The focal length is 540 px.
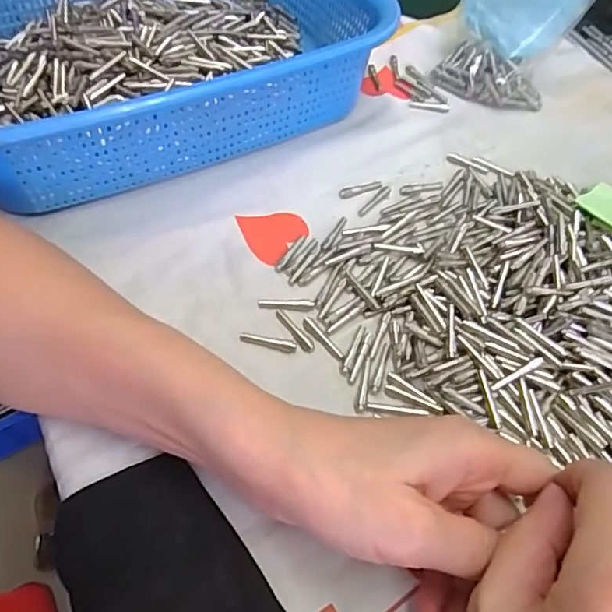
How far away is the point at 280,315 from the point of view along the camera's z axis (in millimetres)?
287

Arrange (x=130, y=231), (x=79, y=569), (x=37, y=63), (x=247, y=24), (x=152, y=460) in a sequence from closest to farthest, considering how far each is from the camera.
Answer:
(x=79, y=569) < (x=152, y=460) < (x=130, y=231) < (x=37, y=63) < (x=247, y=24)

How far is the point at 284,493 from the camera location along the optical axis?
0.18 m

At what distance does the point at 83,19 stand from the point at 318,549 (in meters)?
0.38

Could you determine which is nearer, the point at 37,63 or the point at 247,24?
the point at 37,63

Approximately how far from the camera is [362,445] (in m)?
0.19

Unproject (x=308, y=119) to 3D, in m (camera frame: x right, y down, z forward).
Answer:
(0.002, -0.123, 0.353)

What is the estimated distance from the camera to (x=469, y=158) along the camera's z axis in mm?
356

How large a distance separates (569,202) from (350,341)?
0.16m

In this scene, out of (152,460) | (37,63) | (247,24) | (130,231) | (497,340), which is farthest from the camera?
(247,24)

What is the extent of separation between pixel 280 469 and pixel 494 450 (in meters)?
0.08

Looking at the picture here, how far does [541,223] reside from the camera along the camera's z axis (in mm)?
311

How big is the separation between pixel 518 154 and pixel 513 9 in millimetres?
104

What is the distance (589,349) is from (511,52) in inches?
8.77

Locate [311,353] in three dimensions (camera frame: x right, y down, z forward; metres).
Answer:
(0.003, 0.024, 0.276)

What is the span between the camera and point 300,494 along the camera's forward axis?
18.0 cm

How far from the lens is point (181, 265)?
30.0 cm

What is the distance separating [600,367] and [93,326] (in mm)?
237

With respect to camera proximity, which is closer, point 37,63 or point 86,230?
point 86,230

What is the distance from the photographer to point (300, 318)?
0.936 ft

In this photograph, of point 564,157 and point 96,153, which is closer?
point 96,153

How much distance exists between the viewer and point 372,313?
28.7 cm

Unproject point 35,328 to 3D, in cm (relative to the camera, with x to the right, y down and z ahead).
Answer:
(-11.0, 0.9, 22.3)
